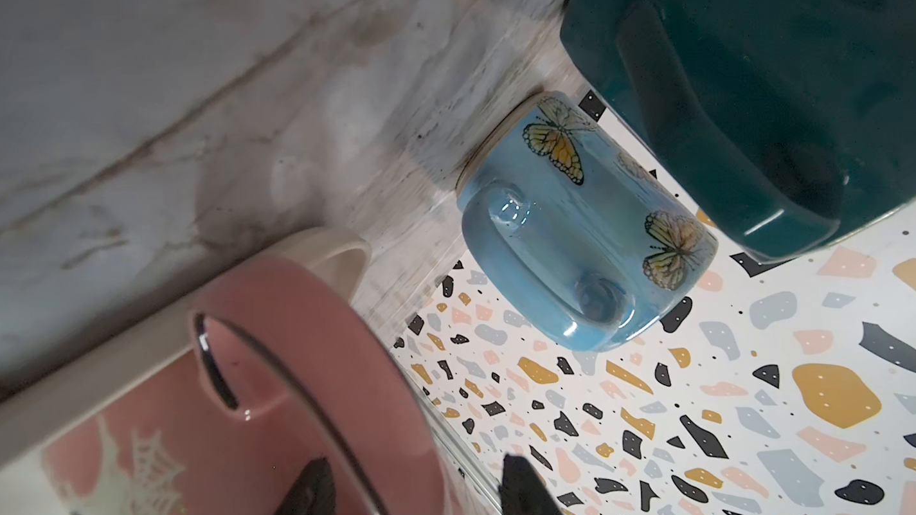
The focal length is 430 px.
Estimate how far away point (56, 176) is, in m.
0.06
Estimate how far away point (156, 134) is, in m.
0.07
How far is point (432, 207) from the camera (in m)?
0.25
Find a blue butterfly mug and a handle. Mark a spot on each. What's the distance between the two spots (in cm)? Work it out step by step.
Blue butterfly mug: pixel (582, 240), depth ≈ 20.4 cm
Handle: pixel (766, 221), depth ≈ 10.2 cm
Difference across the image ≈ 0.8 cm
Depth difference = 20.4 - 10.2 = 10.2 cm
Distance = sqrt(difference across the image^2 + depth difference^2) = sqrt(0.8^2 + 10.2^2) = 10.2 cm
